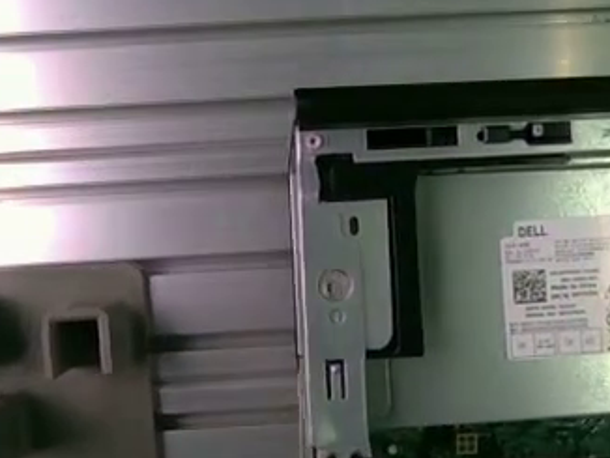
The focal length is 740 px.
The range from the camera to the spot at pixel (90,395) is 37.1 centimetres.
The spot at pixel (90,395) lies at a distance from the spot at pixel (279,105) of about 17.5 centimetres.
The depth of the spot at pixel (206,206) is 38.0 centimetres.
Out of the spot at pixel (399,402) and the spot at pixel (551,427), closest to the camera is the spot at pixel (399,402).
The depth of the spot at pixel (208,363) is 38.0 centimetres.
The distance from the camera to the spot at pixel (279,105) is 38.2 centimetres.
